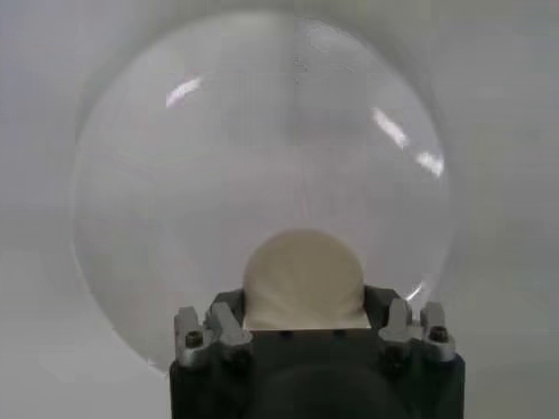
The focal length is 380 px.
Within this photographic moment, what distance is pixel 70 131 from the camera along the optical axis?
322 mm

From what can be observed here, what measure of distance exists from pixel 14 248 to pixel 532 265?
0.48 m

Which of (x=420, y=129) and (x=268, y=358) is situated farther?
(x=420, y=129)

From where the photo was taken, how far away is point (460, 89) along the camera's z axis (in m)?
0.36

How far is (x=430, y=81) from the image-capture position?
358mm

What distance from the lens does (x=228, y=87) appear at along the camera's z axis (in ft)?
1.07

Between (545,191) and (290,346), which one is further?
(545,191)

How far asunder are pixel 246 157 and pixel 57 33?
0.615 feet

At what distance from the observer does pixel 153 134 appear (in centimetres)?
31.9

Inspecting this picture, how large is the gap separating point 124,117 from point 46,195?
9.3 centimetres

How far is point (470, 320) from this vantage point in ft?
1.17

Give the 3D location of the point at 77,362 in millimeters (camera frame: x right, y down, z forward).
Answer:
(-168, 128, 317)

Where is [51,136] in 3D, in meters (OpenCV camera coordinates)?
(-0.190, -0.061, 0.320)

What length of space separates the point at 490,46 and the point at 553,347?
12.35 inches

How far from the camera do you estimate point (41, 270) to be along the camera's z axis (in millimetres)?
316

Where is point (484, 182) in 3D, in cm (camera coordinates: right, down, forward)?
(20.4, -2.7, 36.3)

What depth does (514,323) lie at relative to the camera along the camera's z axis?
0.36 metres

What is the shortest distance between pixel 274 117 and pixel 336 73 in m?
0.07

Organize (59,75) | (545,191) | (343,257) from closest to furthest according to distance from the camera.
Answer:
(343,257) → (59,75) → (545,191)

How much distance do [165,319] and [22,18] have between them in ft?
0.91

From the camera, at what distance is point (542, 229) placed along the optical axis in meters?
0.37

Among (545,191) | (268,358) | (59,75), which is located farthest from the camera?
(545,191)
